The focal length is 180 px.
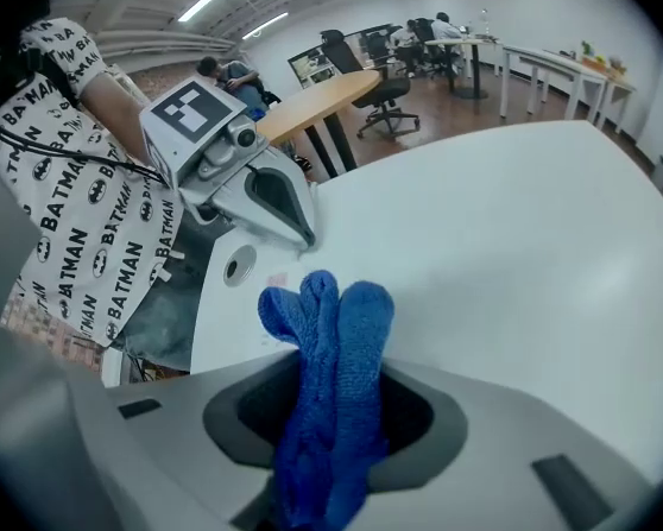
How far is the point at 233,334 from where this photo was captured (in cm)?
18.3

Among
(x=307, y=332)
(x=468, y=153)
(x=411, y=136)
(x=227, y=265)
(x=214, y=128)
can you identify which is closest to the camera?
(x=307, y=332)

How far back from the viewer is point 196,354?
0.640ft

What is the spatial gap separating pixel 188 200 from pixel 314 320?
15.2 cm

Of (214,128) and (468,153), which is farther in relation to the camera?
(468,153)

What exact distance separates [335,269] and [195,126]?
0.589 feet

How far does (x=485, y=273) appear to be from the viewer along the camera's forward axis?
4.60 inches

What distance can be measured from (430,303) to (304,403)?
110mm

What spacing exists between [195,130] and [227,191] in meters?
0.063

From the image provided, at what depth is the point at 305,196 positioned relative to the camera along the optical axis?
0.616ft

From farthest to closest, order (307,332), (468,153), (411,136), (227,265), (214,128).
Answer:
(411,136) > (227,265) > (468,153) > (214,128) > (307,332)

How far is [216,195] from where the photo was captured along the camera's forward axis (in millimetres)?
146

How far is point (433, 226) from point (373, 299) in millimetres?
103

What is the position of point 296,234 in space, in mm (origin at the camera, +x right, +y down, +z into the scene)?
(-35, -31, 178)

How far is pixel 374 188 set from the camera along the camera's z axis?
19.6 centimetres

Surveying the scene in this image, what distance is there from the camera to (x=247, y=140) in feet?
0.472

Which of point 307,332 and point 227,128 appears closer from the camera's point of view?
point 307,332

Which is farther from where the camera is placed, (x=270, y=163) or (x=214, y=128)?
(x=270, y=163)

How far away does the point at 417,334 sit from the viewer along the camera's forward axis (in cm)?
12.0

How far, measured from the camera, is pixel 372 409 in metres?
0.063

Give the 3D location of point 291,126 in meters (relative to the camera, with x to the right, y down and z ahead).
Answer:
(-0.166, -0.575, 0.624)

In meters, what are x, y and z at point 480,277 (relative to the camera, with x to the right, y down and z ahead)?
(0.118, 0.009, 0.117)

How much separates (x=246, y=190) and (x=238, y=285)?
118mm
